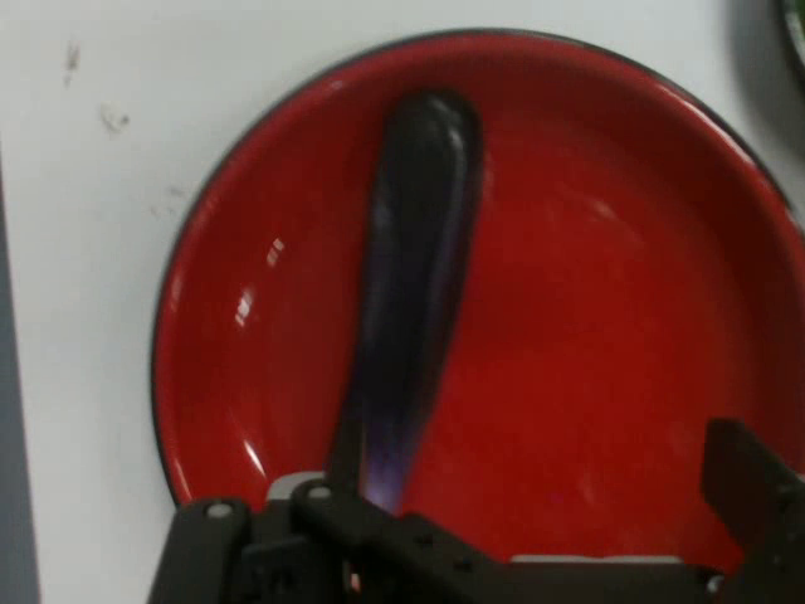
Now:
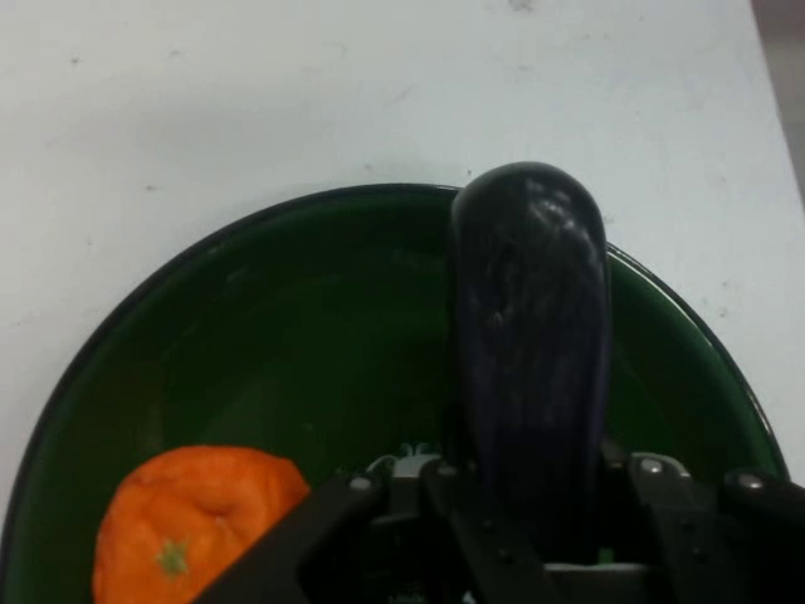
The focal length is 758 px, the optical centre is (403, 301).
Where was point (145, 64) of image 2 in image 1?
out of view
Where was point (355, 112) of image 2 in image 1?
out of view
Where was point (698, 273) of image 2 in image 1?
out of view
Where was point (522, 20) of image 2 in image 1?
out of view
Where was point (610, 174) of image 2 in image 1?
out of view
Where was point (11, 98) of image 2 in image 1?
out of view
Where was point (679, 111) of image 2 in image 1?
out of view
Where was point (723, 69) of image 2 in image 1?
out of view
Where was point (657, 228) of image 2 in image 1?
out of view
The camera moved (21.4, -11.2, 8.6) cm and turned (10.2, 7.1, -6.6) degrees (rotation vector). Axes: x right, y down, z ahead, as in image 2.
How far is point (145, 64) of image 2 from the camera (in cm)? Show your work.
In image 1: out of view, so can't triangulate
Depth ≈ 28.7 cm
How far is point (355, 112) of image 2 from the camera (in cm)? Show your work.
In image 1: out of view, so can't triangulate
Depth ≈ 28.1 cm
